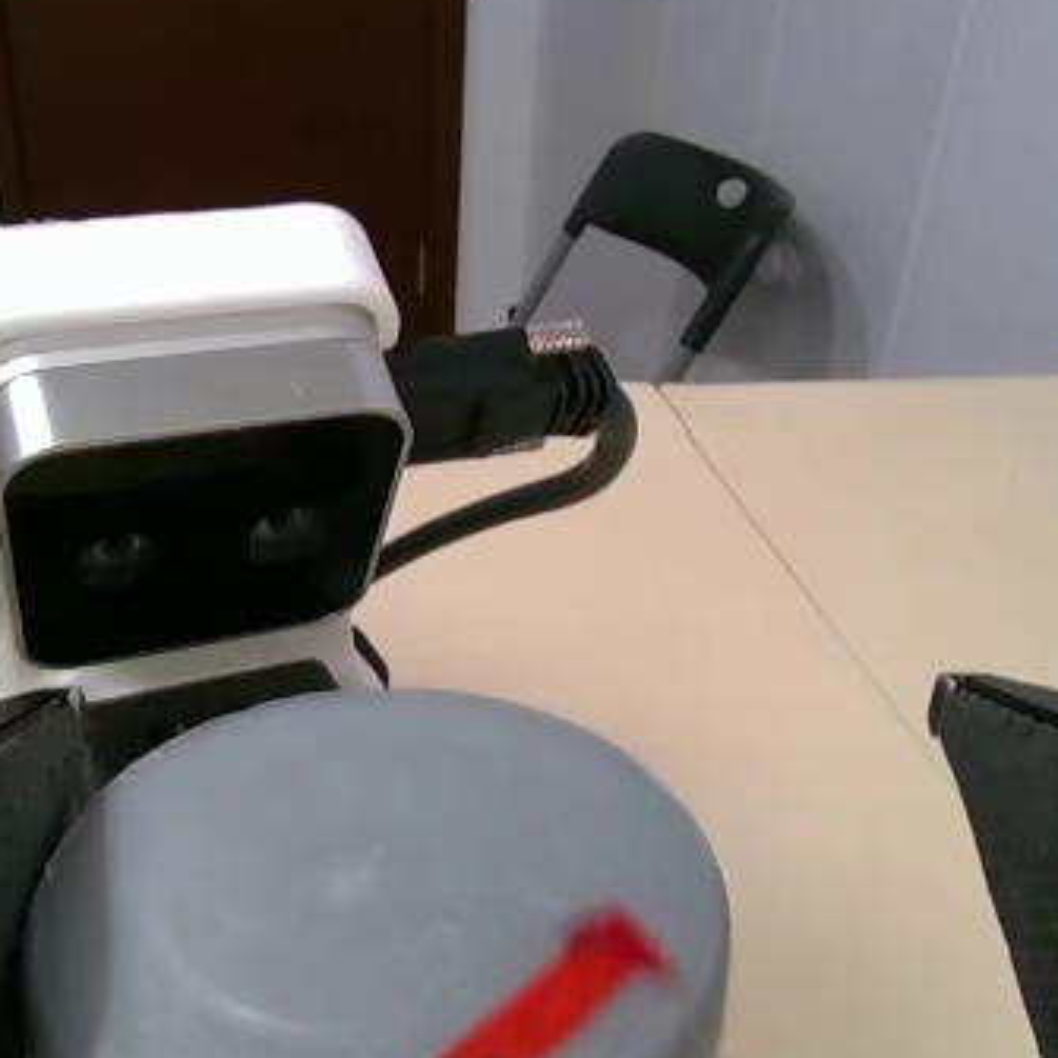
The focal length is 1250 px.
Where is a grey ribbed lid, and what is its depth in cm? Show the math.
Pixel: (326, 879)
Opposite edges: (33, 975), (724, 975)
Apparent span = 724 - 33 = 691 px
True span: about 4.4 cm
Distance from the camera = focal length * true span / apparent span = 1250 * 4.4 / 691 = 8.0 cm
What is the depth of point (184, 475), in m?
0.123
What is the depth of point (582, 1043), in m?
0.071
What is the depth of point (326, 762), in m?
0.091
